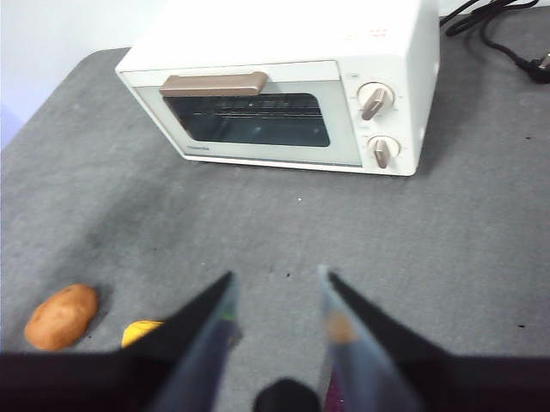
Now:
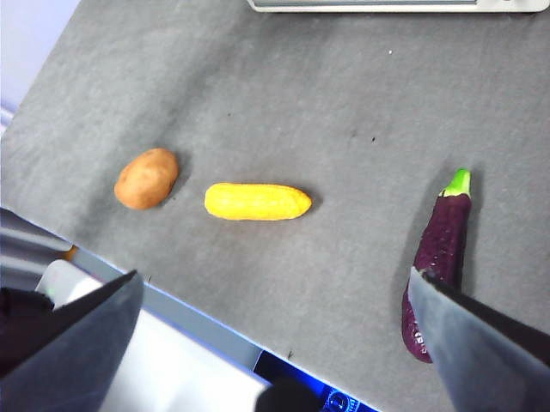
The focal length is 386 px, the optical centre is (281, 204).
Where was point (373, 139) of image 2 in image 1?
[288, 275]
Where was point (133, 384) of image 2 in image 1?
out of view
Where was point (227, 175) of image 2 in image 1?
[148, 311]
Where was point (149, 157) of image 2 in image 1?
[68, 294]
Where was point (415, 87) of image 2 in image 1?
[321, 229]
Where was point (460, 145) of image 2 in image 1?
[360, 282]
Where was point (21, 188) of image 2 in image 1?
out of view
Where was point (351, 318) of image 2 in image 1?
out of view
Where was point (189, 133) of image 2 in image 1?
[113, 267]
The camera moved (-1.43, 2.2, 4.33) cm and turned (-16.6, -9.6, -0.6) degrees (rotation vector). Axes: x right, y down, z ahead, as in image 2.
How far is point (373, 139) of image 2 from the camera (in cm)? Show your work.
Match in image 1: (288, 275)
Lens distortion: small
With the camera's turn undone = (288, 275) rotated by (16.6, 9.6, 0.6) degrees = (353, 163)
Parallax in y = 163 - 139 = 24 px
Pixels from centre = 163 - 204 = -41 px
Depth = (focal length × move down - pixels from centre × move ahead) / parallax = (386 × 2.2 - (-41) × 4.33) / 24 = (849.2 - (-177.53)) / 24 = 1026.73 / 24 = 42.8 cm
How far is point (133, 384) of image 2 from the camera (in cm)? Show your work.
Match in image 1: out of view, so can't triangulate
Depth ≈ 46.6 cm
